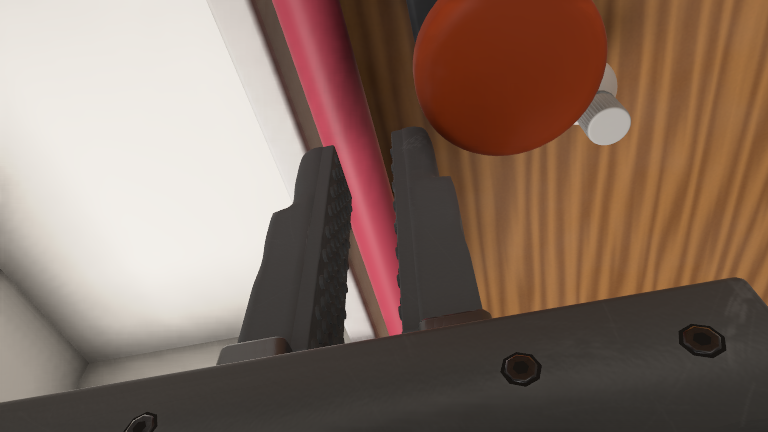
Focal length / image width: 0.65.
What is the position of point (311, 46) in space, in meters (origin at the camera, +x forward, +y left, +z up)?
(0.155, 0.022, 0.052)

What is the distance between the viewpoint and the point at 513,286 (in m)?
0.42

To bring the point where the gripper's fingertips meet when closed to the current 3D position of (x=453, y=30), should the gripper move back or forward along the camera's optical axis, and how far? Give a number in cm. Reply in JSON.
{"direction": "back", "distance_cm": 4.6}

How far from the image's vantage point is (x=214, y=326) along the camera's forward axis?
1.420 ft

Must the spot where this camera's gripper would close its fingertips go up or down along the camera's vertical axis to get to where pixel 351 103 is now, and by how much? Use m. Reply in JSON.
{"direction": "up", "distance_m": 0.022}

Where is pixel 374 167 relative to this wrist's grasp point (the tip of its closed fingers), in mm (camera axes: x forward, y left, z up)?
(31, -1, 2)

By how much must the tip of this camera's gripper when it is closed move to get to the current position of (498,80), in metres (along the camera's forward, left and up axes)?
(-0.039, -0.030, 0.015)

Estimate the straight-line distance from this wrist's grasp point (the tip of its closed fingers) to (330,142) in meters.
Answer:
0.03

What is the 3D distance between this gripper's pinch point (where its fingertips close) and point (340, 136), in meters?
0.03

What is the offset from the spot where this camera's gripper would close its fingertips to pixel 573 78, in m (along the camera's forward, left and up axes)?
(-0.039, -0.047, 0.016)

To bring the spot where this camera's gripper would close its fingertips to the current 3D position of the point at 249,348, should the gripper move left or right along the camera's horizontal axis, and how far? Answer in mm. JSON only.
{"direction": "left", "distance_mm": 19}

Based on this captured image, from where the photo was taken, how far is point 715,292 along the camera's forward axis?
0.06m

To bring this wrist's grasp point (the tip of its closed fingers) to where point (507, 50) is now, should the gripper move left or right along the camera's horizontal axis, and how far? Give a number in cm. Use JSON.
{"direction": "right", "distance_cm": 3.1}

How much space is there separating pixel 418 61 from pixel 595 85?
0.135ft

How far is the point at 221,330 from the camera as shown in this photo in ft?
1.43

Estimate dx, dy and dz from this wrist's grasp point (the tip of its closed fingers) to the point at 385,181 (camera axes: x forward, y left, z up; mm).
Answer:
(38, -5, -2)

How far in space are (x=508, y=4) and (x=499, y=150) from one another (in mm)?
35

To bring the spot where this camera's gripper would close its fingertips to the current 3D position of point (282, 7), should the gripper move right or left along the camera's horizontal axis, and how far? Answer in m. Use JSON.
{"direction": "left", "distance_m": 0.026}

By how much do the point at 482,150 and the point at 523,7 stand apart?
3.4 cm

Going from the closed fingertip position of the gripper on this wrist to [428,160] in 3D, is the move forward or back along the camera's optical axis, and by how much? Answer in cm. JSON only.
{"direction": "back", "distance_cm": 2.4}
